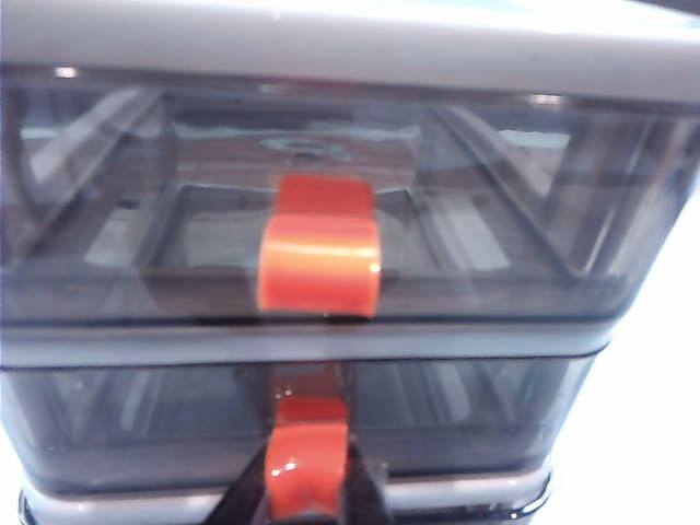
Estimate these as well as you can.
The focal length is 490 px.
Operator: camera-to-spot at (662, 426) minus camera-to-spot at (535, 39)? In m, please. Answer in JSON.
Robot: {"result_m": 0.149}
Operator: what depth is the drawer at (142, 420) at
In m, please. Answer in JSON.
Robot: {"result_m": 0.093}
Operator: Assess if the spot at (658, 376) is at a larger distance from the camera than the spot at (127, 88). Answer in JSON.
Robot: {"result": true}
